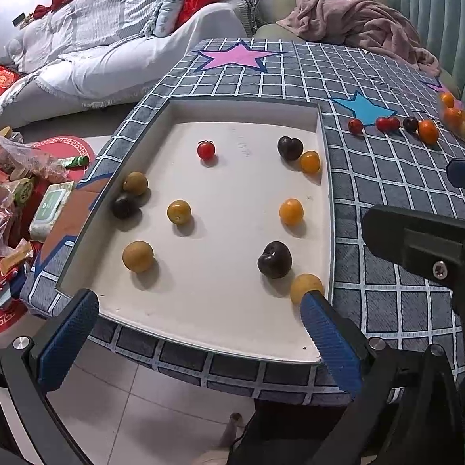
Input: What width must the gripper clear to close on the tan round fruit seen at (137, 256)? Use a full sentence.
Output: The span of the tan round fruit seen at (137, 256) from edge to edge is 1.0in.
Input: What distance separates the shallow white tray seen at (206, 295) from the camera? Use a full sentence.
Output: The shallow white tray seen at (206, 295) is at a depth of 7.3in.
Input: Depth of the tan round fruit seen at (137, 256) from the viewer? Use a full sentence.
Output: The camera sees the tan round fruit seen at (137, 256) at a depth of 7.6in.
